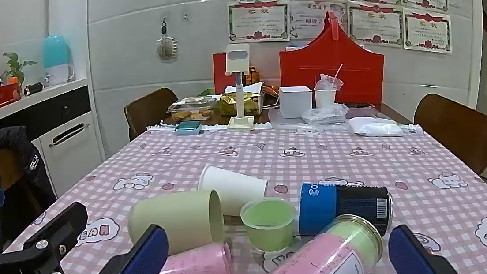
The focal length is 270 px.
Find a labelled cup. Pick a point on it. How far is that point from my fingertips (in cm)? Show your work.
Where the fingertips would meet: at (279, 226), depth ≈ 12.9 cm
Labelled cup: at (237, 189), depth ≈ 33.8 cm
Ahead = object depth - fingertip depth = 33.8 - 12.9 = 20.9 cm
Right of the fingertips ≈ -5.0 cm
Down from the fingertips ≈ 1.1 cm
Total distance = √(ahead² + right² + down²) = √(20.9² + (-5.0)² + 1.1²) = 21.5 cm
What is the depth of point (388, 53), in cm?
109.6
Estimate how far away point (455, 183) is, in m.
0.417
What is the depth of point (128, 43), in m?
1.122
